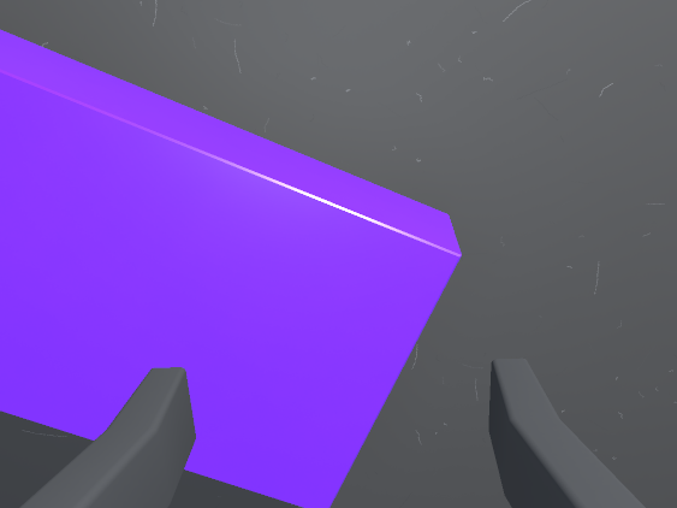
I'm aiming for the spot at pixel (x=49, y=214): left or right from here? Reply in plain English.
Horizontally, the spot at pixel (x=49, y=214) is offset from the gripper to the left.

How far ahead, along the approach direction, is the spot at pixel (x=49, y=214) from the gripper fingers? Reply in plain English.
To be level with the spot at pixel (x=49, y=214), the gripper must still advance 11.3 cm.

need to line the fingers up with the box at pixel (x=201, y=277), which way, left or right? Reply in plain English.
To bring the tool in line with the box, nudge it left.

